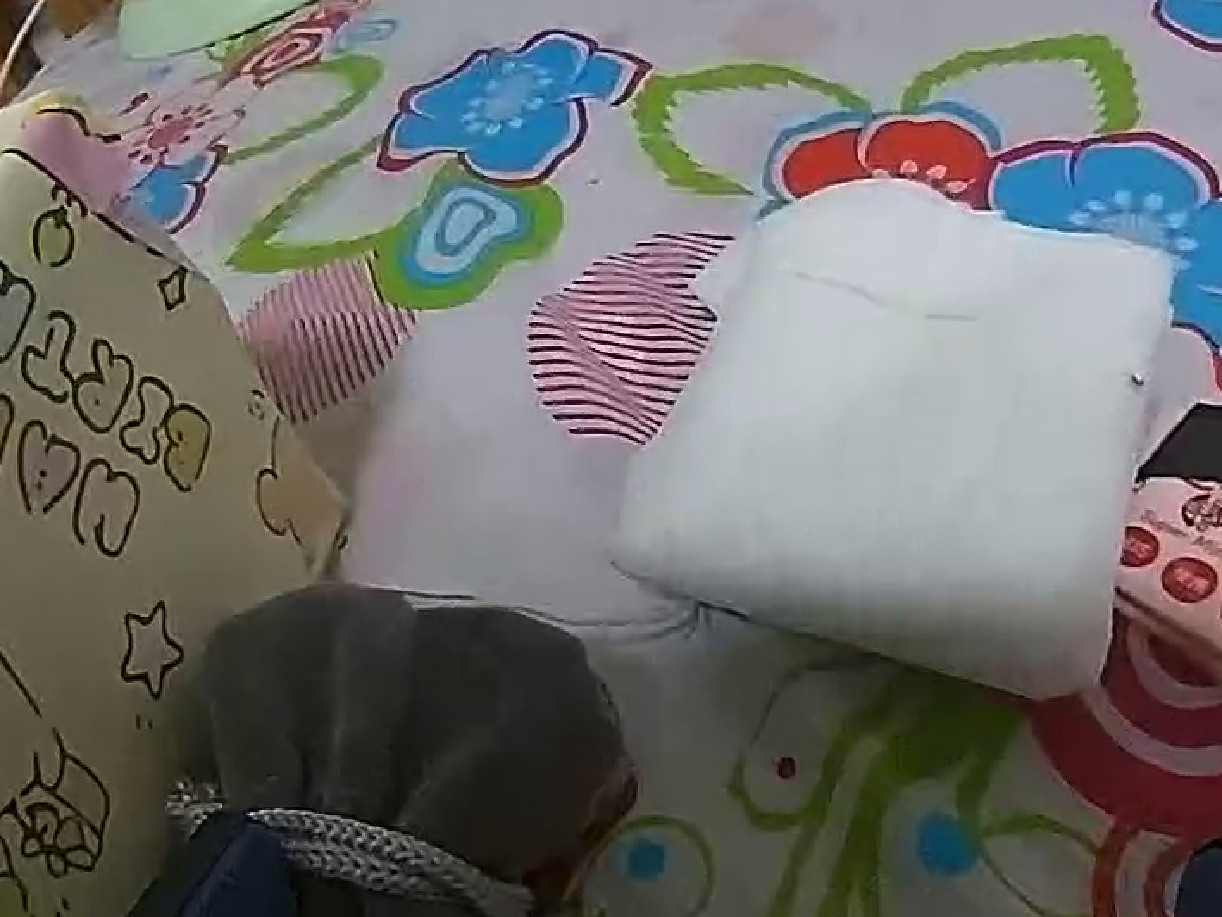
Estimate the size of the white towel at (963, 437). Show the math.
Actual size ≈ 6.6 cm
Opposite edges: (699, 367), (1129, 482)
Size in the image = √((1129 - 699)² + (482 - 367)²) = 445 px
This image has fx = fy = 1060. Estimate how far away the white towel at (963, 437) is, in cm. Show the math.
Distance = focal length · actual size / size in the image = 1060 · 6.6 / 445 = 15.7 cm
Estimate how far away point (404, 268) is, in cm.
23.6
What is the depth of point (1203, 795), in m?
0.13
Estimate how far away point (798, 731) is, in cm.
15.0
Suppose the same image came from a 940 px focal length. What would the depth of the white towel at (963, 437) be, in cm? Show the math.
Distance = focal length · actual size / size in the image = 940 · 6.6 / 445 = 13.9 cm
